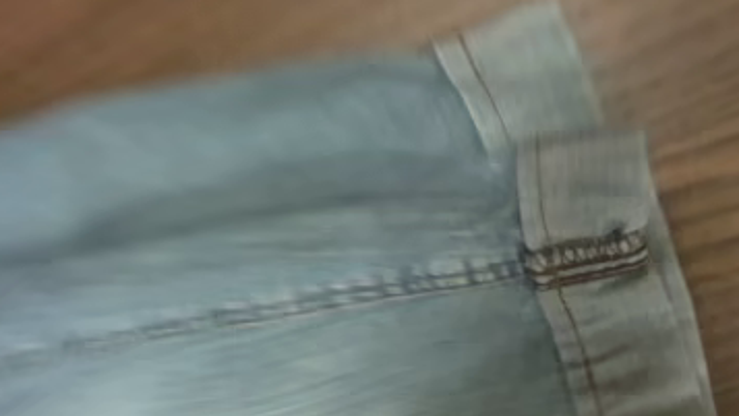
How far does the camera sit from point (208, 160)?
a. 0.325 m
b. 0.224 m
b
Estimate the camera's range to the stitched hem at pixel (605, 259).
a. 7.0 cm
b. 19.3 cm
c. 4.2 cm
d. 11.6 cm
b
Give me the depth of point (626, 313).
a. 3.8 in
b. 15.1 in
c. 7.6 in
c
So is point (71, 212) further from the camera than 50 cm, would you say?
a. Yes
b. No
b
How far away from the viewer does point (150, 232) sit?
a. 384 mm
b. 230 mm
b
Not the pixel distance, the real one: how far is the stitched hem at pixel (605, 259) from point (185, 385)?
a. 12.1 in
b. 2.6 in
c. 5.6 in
c
